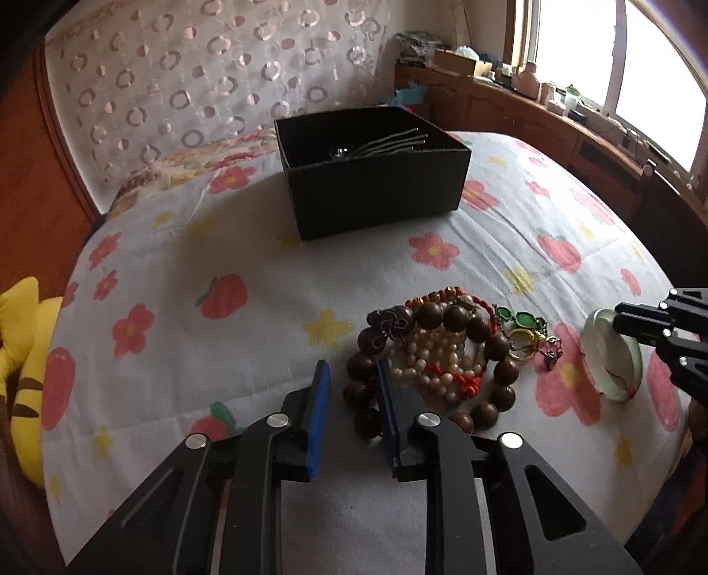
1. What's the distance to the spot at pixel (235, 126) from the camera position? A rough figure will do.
About 148 centimeters.
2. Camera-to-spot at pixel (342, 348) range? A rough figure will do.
About 14 centimeters.
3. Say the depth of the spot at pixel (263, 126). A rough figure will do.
About 158 centimeters.
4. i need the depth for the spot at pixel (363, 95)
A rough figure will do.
About 162 centimeters.
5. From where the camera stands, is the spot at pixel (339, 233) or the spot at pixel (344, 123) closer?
The spot at pixel (339, 233).
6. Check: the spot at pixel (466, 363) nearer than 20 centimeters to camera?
Yes.
